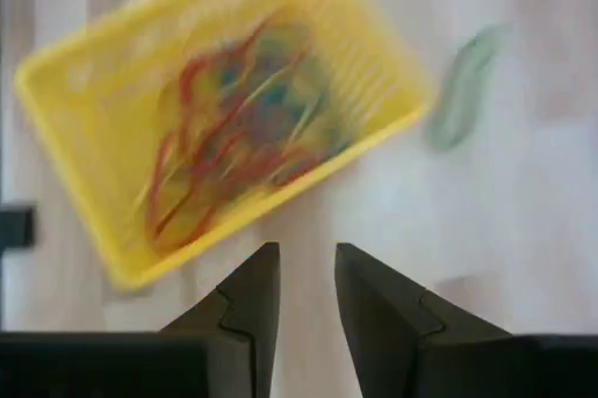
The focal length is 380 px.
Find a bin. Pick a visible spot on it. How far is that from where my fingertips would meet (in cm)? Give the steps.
Where the fingertips would meet: at (309, 256), depth ~ 10.9 cm
Bin: at (109, 259), depth ~ 14.9 cm
Forward = object depth - fingertip depth = 14.9 - 10.9 = 4.0 cm
Right of the fingertips ~ -7.5 cm
Down from the fingertips ~ 0.8 cm
Straight-line distance = sqrt(forward**2 + right**2 + down**2) = sqrt(4.0**2 + (-7.5)**2 + 0.8**2) = 8.5 cm
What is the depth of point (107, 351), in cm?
3.5
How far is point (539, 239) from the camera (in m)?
0.211
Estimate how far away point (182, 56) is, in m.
0.208
